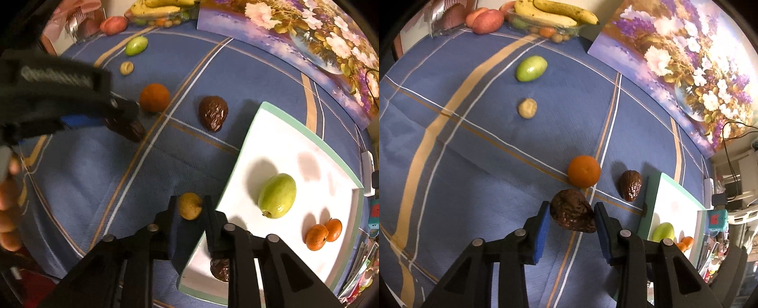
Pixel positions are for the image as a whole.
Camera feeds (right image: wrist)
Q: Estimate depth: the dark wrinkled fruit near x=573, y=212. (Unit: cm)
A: approximately 11.1 cm
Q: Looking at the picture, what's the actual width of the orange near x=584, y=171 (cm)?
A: approximately 3.8 cm
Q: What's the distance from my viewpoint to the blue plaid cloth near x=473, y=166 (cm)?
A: approximately 13.7 cm
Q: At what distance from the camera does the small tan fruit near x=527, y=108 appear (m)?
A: approximately 0.160 m
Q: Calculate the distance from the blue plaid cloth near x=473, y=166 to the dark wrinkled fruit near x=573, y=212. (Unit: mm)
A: approximately 120 mm
